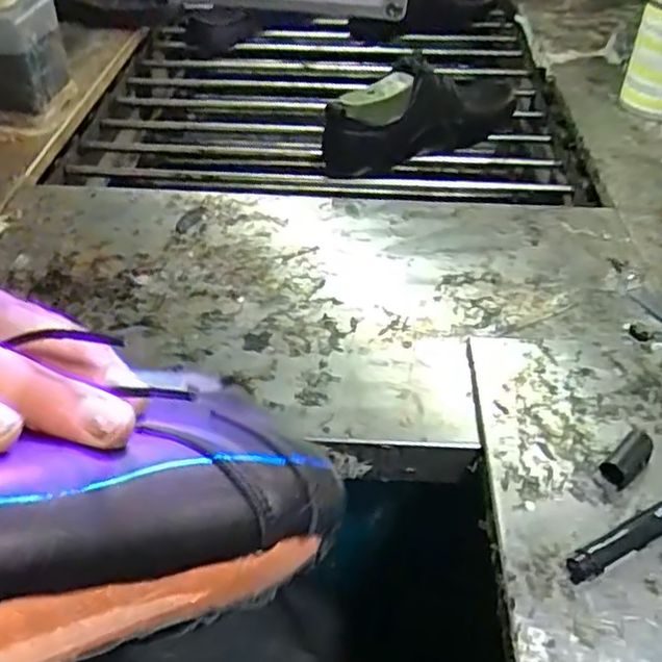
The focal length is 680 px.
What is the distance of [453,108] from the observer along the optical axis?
778 millimetres

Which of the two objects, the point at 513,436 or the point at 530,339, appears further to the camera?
the point at 530,339

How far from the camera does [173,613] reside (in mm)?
211

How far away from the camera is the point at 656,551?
372mm

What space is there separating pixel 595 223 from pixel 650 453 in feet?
0.955

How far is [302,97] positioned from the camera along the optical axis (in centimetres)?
96.2

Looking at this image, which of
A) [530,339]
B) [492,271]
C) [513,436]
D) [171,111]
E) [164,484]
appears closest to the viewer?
[164,484]

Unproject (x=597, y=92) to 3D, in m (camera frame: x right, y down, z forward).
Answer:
(0.339, -0.304, 0.860)

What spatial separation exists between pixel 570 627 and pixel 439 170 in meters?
0.612

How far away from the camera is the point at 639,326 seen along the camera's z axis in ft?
1.688

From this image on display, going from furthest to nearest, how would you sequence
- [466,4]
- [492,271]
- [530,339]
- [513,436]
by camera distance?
[466,4] → [492,271] → [530,339] → [513,436]

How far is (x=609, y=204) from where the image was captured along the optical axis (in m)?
0.687

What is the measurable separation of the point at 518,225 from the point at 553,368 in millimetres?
200

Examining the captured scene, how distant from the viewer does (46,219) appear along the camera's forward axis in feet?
2.061

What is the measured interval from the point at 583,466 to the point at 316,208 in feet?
1.143

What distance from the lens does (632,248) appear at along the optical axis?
1.990ft

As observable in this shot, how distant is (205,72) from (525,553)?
0.895 metres

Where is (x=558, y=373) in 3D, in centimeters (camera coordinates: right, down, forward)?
(15.8, 2.9, 46.9)

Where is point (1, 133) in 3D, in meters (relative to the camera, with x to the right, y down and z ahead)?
(-0.363, -0.217, 0.745)

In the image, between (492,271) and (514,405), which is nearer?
(514,405)

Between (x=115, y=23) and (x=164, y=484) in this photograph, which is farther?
(x=115, y=23)

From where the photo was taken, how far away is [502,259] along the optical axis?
58.4 centimetres

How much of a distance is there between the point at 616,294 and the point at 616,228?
0.102 m
